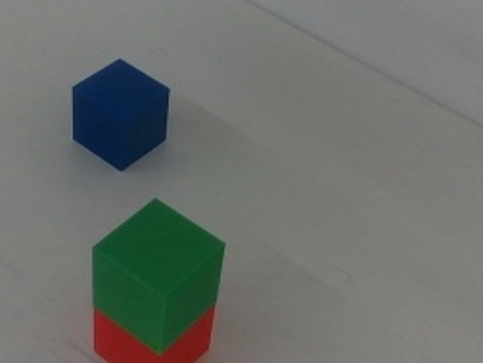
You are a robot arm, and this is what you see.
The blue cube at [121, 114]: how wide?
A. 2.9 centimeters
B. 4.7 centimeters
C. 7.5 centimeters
C.
